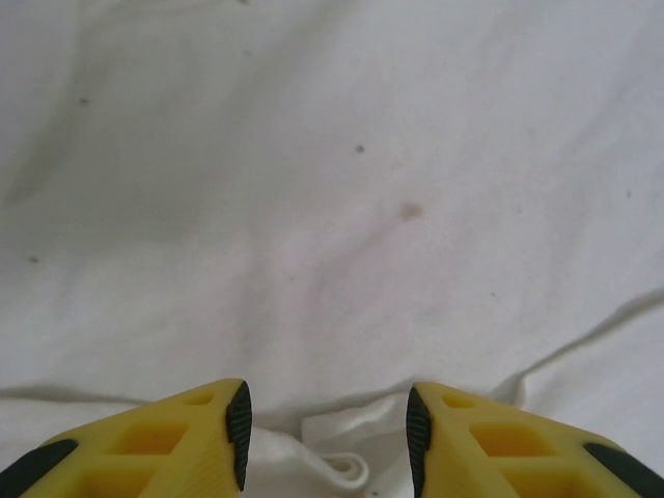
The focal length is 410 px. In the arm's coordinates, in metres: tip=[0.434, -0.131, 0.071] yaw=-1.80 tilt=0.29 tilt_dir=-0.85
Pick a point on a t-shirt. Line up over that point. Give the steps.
T-shirt: at (342, 186)
Where the gripper would land: (303, 320)
Gap right in the image ≈ 0.013 m
Gap up in the image ≈ 0.046 m
Image right, in the arm's axes = (cos(yaw), sin(yaw)) = (cos(-1.80), sin(-1.80)) = (-0.227, -0.974)
Image up, in the arm's axes = (-sin(yaw), cos(yaw)) = (0.974, -0.227)
Move = gap right × image right + gap up × image up = 0.013 × (-0.227, -0.974) + 0.046 × (0.974, -0.227) = (0.042, -0.023) m
Target = tip + move = (0.434, -0.131) + (0.042, -0.023) = (0.476, -0.154) m
Distance to move = √(0.042² + (-0.023)²) = 0.048 m
Lined up already (within 0.02 m)? 0.048 ≥ 0.02, so no
